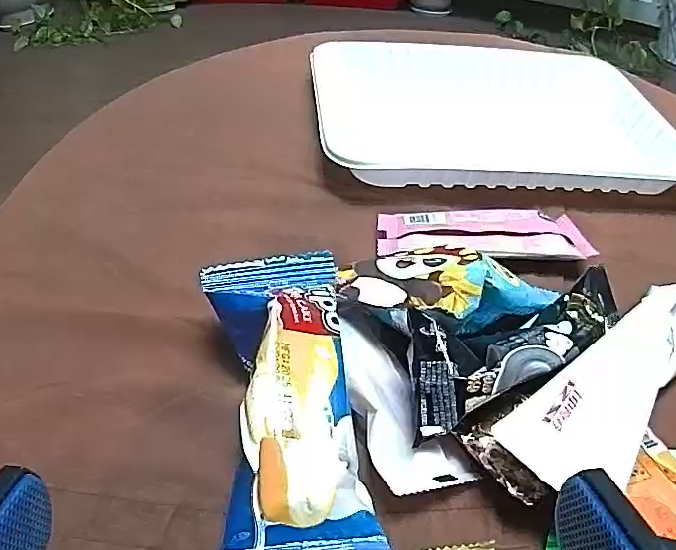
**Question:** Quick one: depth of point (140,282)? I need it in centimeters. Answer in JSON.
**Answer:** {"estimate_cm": 37.1}

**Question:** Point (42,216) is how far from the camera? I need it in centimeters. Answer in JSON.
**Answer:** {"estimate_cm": 41.7}

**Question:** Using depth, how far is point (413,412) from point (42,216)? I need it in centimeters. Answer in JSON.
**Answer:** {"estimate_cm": 31.2}

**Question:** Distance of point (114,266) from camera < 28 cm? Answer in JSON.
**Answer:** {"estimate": false}

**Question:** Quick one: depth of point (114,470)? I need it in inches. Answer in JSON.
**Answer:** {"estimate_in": 10.7}

